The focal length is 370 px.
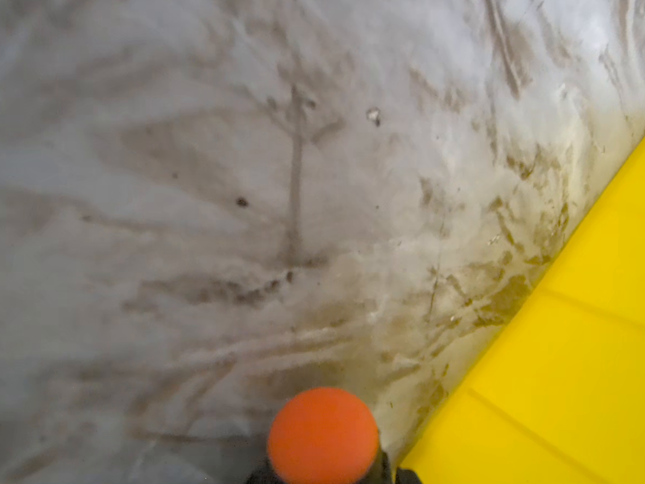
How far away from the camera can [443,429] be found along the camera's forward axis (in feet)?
0.402

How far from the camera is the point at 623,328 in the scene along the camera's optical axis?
11.6 cm

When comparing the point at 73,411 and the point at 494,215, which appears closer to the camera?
the point at 73,411

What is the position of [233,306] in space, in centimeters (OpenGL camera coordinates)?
(-1.8, -1.3, -7.6)

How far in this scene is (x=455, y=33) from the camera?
9.3 centimetres

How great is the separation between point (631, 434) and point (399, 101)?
0.106 m

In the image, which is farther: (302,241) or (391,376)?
(391,376)

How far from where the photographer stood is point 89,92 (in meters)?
0.057

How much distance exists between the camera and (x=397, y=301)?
0.104 metres

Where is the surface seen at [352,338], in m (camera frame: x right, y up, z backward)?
(0.008, -0.025, -0.097)

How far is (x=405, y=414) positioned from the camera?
0.120 meters

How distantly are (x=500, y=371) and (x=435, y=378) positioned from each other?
2.5 centimetres

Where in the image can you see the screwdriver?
(322,439)

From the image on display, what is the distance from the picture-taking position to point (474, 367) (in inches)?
5.22

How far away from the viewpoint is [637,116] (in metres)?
0.159

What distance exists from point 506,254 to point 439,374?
46mm

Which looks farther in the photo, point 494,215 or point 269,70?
point 494,215
